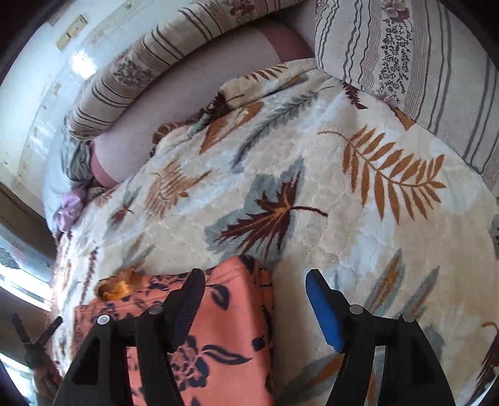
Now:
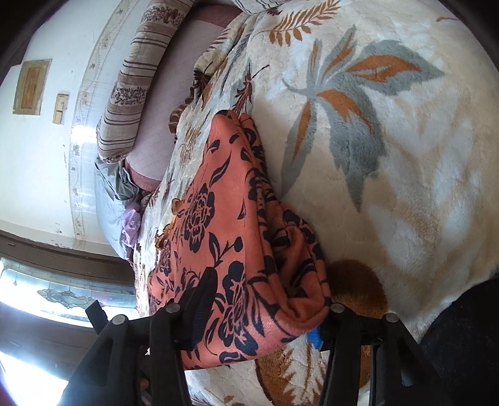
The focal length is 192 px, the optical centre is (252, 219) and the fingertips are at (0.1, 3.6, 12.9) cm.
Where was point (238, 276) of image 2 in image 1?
out of view
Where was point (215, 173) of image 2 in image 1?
[216, 350]
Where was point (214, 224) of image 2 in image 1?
[203, 394]
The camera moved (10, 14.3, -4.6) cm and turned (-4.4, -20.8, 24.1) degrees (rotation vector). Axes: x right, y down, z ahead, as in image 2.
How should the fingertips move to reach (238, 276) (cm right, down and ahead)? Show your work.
In image 1: out of view, so can't triangulate
Depth by eye ≈ 12.5 cm
Right of the camera = (x - centre x) × depth / focal length = (238 - 252) × 12.5 / 192 = -0.9 cm
Down from the camera = (y - centre y) × depth / focal length = (276 - 219) × 12.5 / 192 = 3.7 cm
Offset = (right, down, depth) - fingertips = (-0.9, 3.7, 12.5) - (0.1, 3.6, 12.9) = (-1.0, 0.1, -0.4) cm
Between the fingers? yes
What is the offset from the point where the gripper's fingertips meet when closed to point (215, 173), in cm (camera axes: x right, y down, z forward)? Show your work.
In image 1: (216, 350)
Lens distortion: too large to triangulate
Depth by eye ≈ 18.6 cm
Right of the camera ≈ -3.7 cm
Down from the camera ≈ -4.6 cm
Offset = (right, down, depth) - fingertips = (-3.7, -4.6, 18.6) - (0.1, 3.6, 12.9) = (-3.8, -8.2, 5.7) cm
Between the fingers? no
